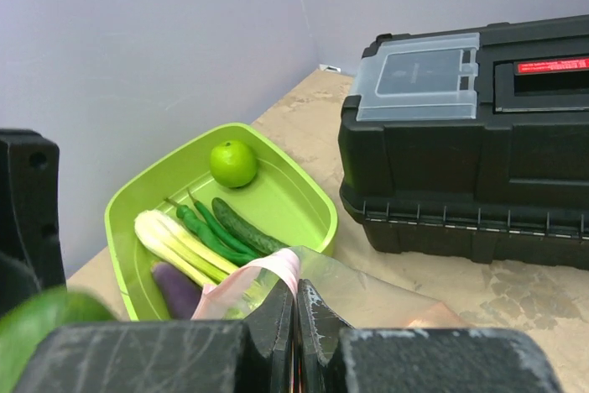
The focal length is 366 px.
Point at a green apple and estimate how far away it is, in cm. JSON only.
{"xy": [233, 163], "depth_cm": 59.8}
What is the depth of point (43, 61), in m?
0.509
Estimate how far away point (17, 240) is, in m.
0.149
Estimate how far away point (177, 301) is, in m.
0.470
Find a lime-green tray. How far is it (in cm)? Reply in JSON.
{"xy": [291, 200], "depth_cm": 57.8}
